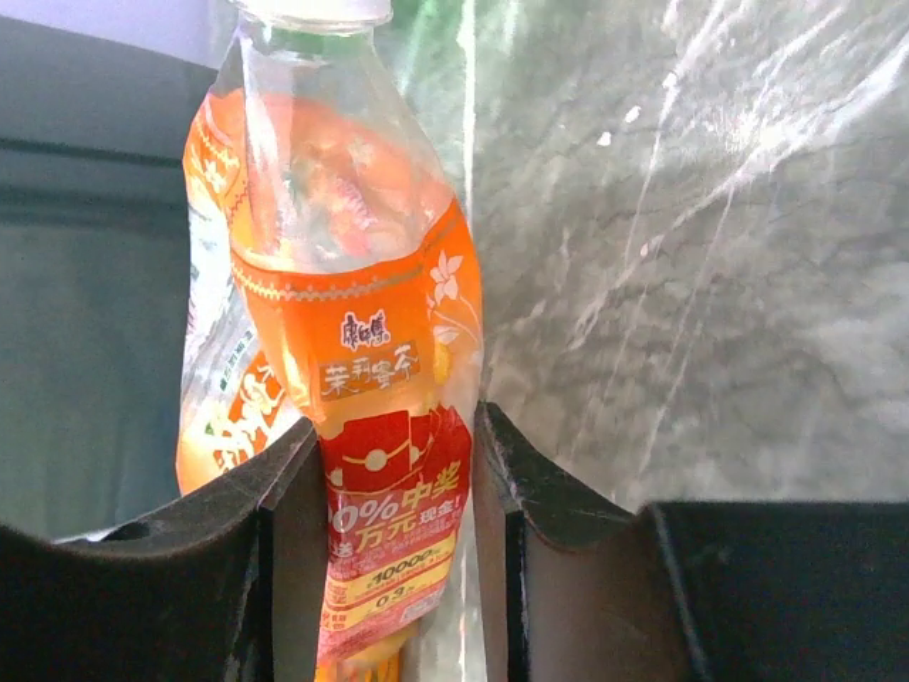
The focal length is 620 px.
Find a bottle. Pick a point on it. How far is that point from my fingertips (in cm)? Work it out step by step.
Where the fingertips would meet: at (409, 416), depth ≈ 14.9 cm
Bottle: at (352, 255), depth ≈ 11.4 cm
Ahead = object depth - fingertip depth = 11.4 - 14.9 = -3.5 cm
Right of the fingertips ≈ -0.9 cm
Down from the fingertips ≈ -3.4 cm
Distance = √(ahead² + right² + down²) = √((-3.5)² + (-0.9)² + (-3.4)²) = 5.0 cm
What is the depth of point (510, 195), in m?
0.211
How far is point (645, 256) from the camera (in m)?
0.162
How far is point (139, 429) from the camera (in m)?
0.323
